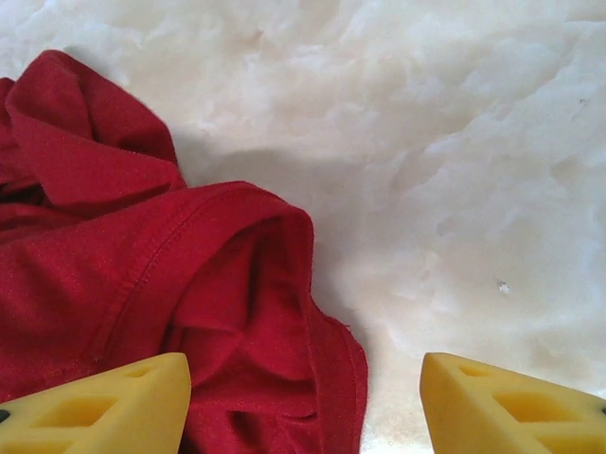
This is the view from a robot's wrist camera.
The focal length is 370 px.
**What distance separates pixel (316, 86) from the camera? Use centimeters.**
Estimated at 19.2 cm.

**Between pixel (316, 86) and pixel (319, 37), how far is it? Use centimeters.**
Around 2.7 cm.

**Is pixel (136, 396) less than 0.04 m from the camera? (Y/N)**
N

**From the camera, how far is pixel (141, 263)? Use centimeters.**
15.0 cm from the camera.

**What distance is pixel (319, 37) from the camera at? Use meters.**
About 0.194 m from the camera.

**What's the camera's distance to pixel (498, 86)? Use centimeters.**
17.1 cm.

